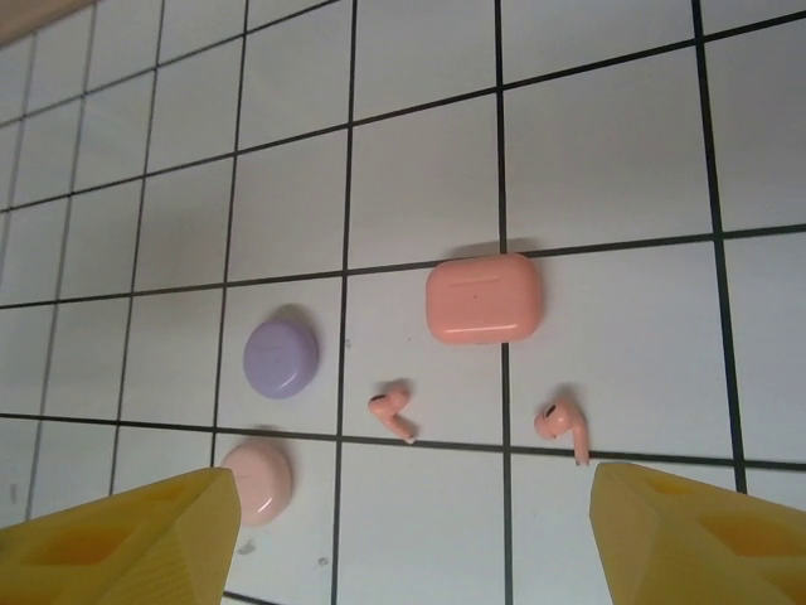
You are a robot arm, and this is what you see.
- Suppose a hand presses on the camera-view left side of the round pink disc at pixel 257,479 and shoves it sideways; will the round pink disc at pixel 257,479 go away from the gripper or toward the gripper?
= toward the gripper
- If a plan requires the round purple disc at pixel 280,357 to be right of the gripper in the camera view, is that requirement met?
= no
